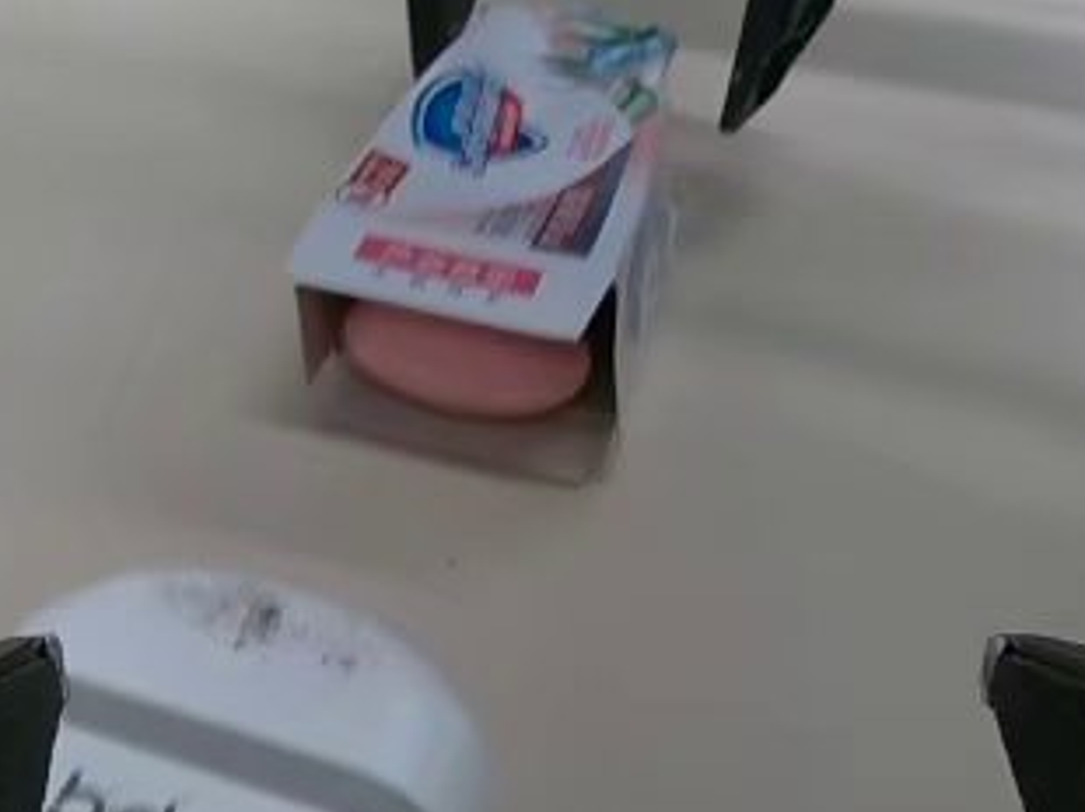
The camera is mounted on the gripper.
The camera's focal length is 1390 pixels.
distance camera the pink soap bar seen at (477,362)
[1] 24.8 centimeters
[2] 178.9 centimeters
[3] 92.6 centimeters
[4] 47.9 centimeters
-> 1
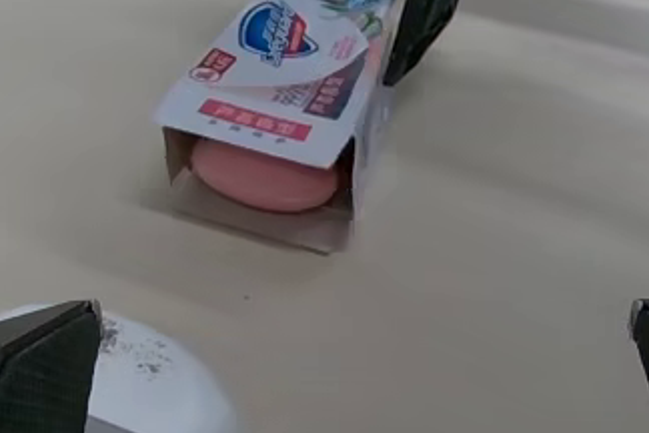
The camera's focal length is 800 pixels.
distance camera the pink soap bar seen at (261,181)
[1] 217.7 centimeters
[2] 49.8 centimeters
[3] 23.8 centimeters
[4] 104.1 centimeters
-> 3
